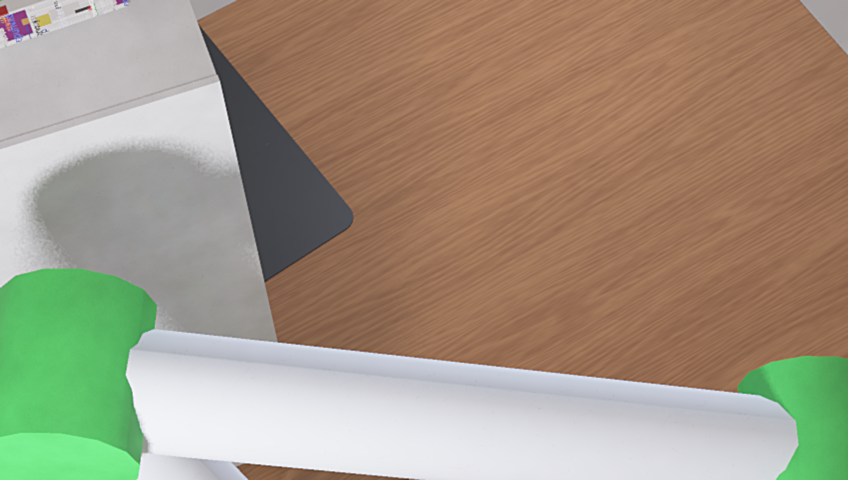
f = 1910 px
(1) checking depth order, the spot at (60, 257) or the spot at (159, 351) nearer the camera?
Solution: The spot at (159, 351)
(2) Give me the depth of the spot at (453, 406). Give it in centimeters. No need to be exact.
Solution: 127 cm
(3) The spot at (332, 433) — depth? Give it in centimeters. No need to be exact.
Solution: 125 cm
